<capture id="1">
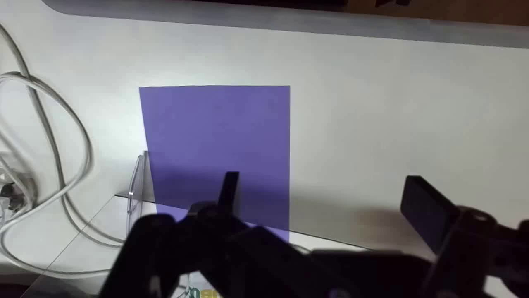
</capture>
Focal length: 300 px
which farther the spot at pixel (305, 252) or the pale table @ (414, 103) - the spot at pixel (305, 252)
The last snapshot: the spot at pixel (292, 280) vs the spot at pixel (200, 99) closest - the spot at pixel (292, 280)
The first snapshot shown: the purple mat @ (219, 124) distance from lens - 537 millimeters
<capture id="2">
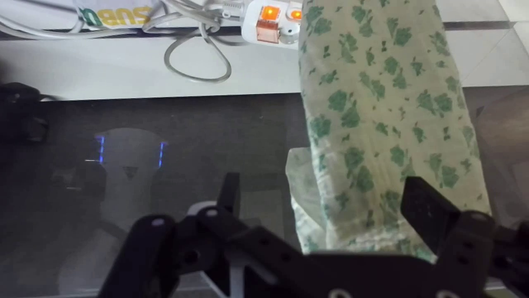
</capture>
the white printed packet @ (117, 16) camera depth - 446 millimeters
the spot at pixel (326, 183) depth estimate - 195 millimeters
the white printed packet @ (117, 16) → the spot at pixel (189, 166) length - 302 millimeters
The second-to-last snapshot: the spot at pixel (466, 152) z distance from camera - 559 millimeters
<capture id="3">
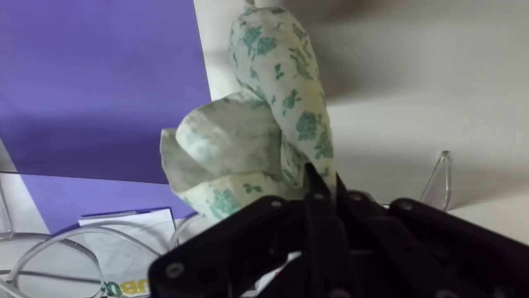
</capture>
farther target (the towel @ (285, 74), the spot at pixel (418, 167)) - the spot at pixel (418, 167)
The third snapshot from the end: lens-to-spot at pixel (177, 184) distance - 574 millimeters
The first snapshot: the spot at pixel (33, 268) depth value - 625 millimeters
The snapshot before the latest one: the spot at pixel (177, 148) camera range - 643 millimeters
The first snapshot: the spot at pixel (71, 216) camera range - 589 millimeters
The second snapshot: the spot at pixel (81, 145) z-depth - 634 millimeters
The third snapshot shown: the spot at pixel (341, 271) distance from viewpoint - 77 millimeters
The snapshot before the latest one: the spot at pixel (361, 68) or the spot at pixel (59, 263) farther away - the spot at pixel (59, 263)
